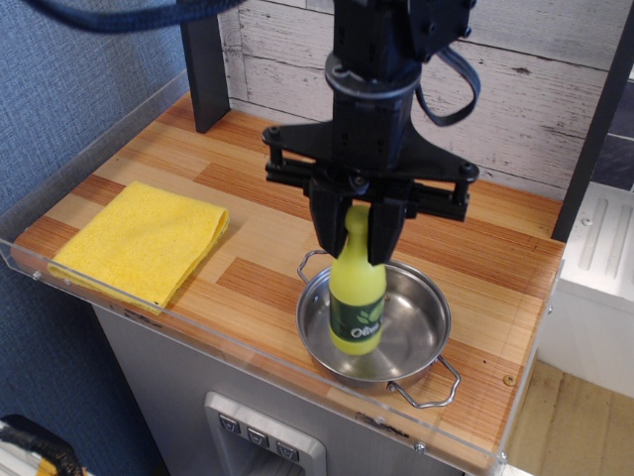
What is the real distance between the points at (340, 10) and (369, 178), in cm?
8.9
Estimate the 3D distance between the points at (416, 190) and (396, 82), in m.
0.065
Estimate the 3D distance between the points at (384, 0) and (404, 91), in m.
0.037
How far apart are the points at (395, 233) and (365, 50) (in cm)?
9.7
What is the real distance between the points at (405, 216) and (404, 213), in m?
0.003
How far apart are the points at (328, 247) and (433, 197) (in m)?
0.065
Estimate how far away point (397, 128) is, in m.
0.257
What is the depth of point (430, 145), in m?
0.283
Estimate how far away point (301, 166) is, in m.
0.301
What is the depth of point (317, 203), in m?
0.296
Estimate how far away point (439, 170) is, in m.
0.272
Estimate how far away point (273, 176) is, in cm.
30.4
